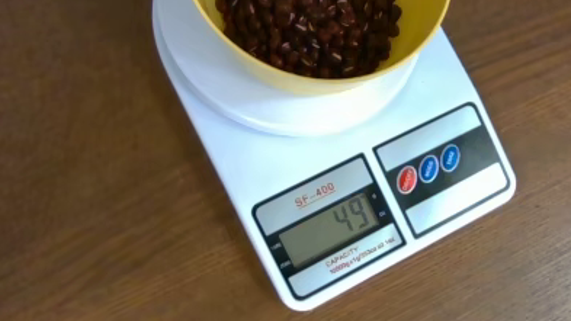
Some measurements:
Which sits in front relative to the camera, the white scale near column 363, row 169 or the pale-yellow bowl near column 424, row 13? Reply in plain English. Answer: Looking at the white scale near column 363, row 169 and the pale-yellow bowl near column 424, row 13, the camera sits closer to the pale-yellow bowl.
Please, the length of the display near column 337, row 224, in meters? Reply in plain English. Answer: Physically, the display near column 337, row 224 is about 0.051 meters in length.
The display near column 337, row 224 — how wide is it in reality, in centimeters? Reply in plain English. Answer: To grasp the display near column 337, row 224, the gripper must open about 2.0 centimeters.
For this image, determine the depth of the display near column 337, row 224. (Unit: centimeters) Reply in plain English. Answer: Along the camera's viewing axis, the display near column 337, row 224 is 25.3 centimeters out.
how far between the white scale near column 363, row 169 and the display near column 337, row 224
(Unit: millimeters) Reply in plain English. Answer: The display near column 337, row 224 lies at a distance from the white scale near column 363, row 169 of about 33 millimeters.
